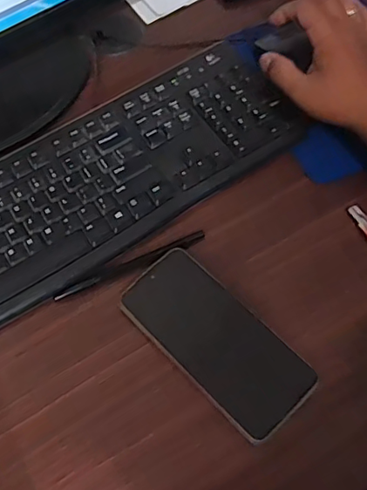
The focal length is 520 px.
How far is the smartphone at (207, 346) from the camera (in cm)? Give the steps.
Opposite edges: (145, 269), (290, 415)
Actual size across the view ~ 17.0 cm
Apparent size = sqrt((290 - 145)**2 + (415 - 269)**2) = 206 px
Depth = focal length * actual size / apparent size = 520 * 17.0 / 206 = 42.9 cm
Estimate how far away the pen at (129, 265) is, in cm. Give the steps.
Opposite edges: (56, 294), (205, 235)
Actual size across the view ~ 14.6 cm
Apparent size = sqrt((205 - 56)**2 + (294 - 235)**2) = 160 px
Depth = focal length * actual size / apparent size = 520 * 14.6 / 160 = 47.5 cm
